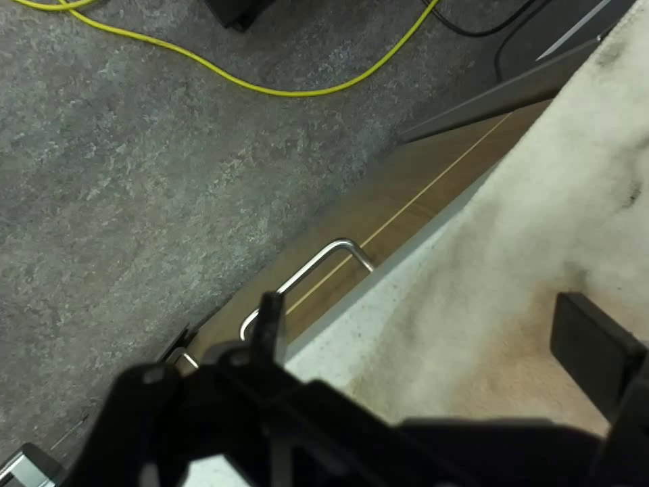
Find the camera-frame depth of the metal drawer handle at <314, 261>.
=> 35 cm.
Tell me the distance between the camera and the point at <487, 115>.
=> 51 cm.
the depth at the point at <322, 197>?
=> 113 cm.
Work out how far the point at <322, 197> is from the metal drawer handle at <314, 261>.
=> 80 cm.
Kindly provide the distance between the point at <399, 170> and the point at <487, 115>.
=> 19 cm.
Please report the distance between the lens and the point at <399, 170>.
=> 68 cm.
